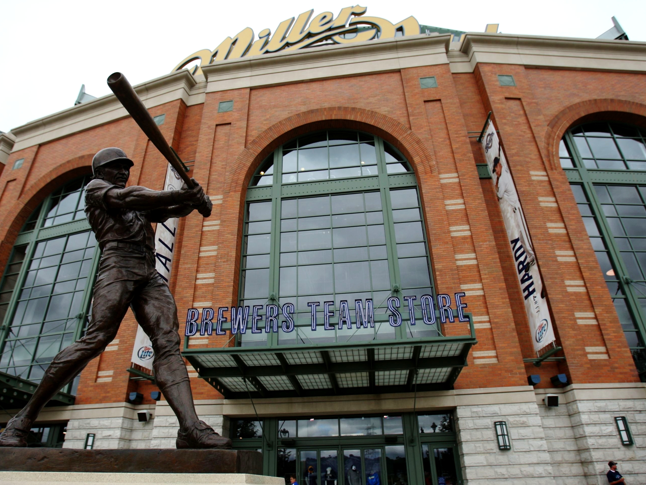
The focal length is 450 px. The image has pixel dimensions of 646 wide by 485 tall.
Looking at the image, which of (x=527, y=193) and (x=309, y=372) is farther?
(x=527, y=193)

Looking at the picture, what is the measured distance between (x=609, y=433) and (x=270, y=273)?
9.63 metres

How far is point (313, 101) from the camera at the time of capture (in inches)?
661

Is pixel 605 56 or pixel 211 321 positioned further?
pixel 605 56

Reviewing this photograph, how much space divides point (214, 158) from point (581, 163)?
12584mm

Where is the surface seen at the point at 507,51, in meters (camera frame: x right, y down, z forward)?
(6.84, -7.10, 16.91)

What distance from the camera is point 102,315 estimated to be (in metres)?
4.52

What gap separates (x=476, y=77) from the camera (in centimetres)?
1689

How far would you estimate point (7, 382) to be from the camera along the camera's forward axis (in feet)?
38.2

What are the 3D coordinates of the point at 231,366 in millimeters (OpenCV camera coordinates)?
(-2244, 3015, 10969)

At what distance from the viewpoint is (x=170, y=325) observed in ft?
15.7

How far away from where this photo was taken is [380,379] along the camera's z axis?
1165 centimetres

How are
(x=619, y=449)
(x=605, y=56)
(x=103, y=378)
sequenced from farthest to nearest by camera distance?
1. (x=605, y=56)
2. (x=103, y=378)
3. (x=619, y=449)

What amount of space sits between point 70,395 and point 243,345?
523cm

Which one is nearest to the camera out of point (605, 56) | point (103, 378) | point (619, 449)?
point (619, 449)

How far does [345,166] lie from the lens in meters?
15.9

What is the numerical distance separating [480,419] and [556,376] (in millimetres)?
2282

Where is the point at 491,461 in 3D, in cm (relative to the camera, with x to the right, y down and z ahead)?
(393, 512, 1064)

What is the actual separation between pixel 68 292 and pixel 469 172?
46.4 ft

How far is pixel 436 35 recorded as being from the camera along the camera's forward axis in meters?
17.0

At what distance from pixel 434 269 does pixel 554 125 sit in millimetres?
7138

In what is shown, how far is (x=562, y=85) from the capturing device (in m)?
16.6
